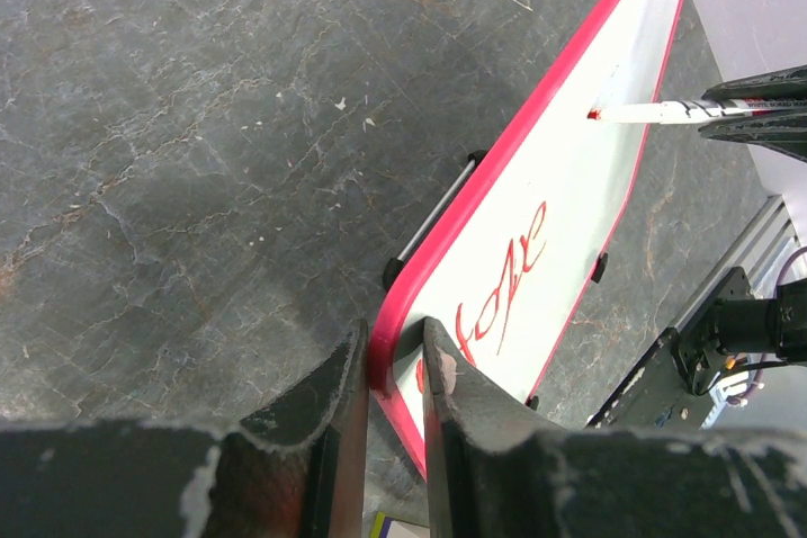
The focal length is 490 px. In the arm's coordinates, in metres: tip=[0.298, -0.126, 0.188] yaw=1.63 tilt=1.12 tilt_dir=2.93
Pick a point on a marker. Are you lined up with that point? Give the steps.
Marker: pixel (700, 110)
Spot straight below the gripper: (254, 342)
Error right in the picture ≈ 0.141 m
Error up in the picture ≈ 0.098 m
Picture right, in the arm's axes = (cos(yaw), sin(yaw)) = (cos(1.63), sin(1.63)) = (-0.059, 0.998)
Picture up, in the arm's axes = (-sin(yaw), cos(yaw)) = (-0.998, -0.059)
Move = error right * picture right + error up * picture up = 0.141 * (-0.059, 0.998) + 0.098 * (-0.998, -0.059) = (-0.106, 0.135) m
Goal = tip + move = (0.298, -0.126) + (-0.106, 0.135) = (0.192, 0.009) m
Length of the move = sqrt((-0.106)^2 + 0.135^2) = 0.172 m
Lined up (within 0.02 m)? 0.172 >= 0.02, so no
